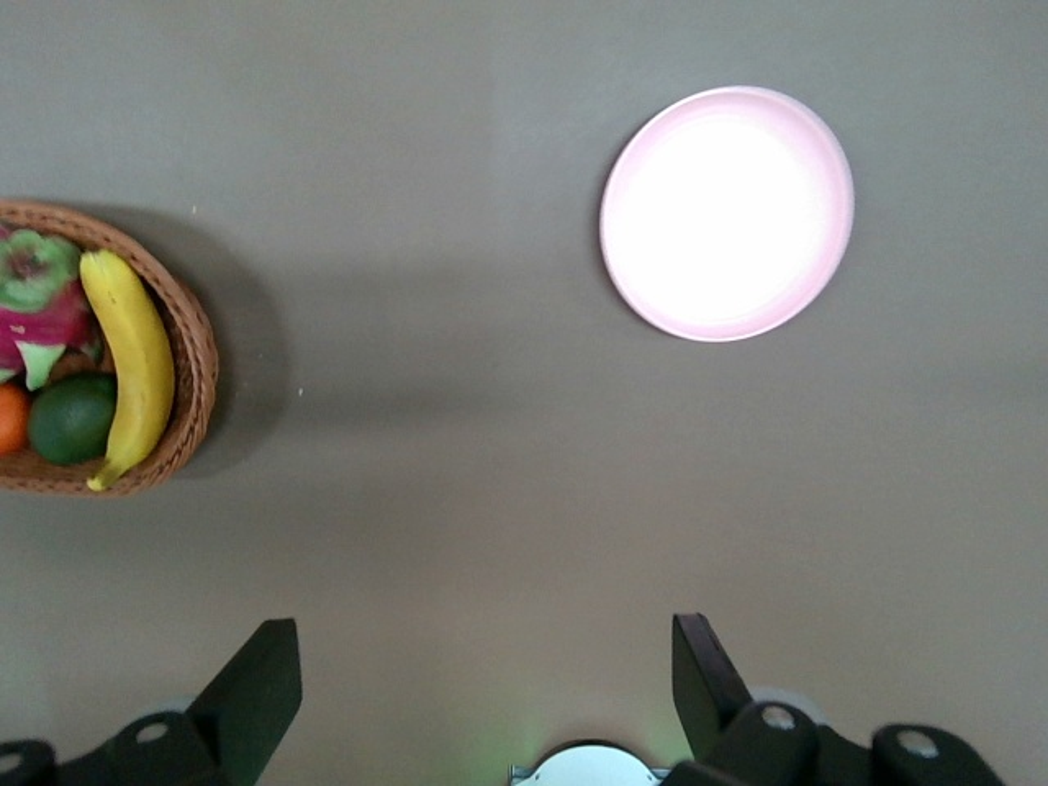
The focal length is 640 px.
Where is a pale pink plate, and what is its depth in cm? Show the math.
Position in the image: (729, 215)
Opposite edges: (726, 87), (726, 341)
Size in the image = 341 - 87 = 254 px
True size ≈ 19.9 cm
Distance = focal length · true size / size in the image = 640 · 19.9 / 254 = 50.1 cm
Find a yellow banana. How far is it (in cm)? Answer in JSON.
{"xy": [136, 362], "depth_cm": 50.0}
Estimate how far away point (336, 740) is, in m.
0.695
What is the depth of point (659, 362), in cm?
55.8
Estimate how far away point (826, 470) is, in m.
0.582
